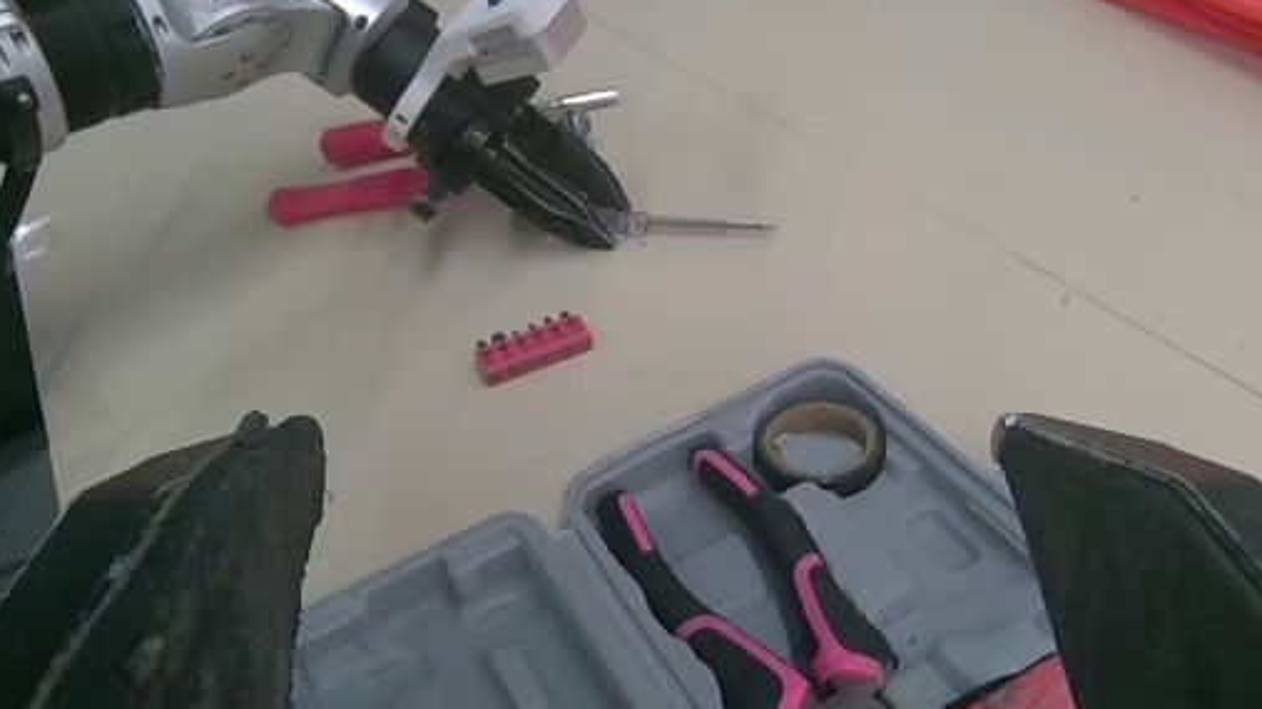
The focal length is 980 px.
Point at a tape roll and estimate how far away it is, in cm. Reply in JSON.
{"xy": [822, 419], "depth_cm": 34.7}
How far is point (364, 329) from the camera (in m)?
0.45
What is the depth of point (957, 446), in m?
0.34
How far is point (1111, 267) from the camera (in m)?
0.40
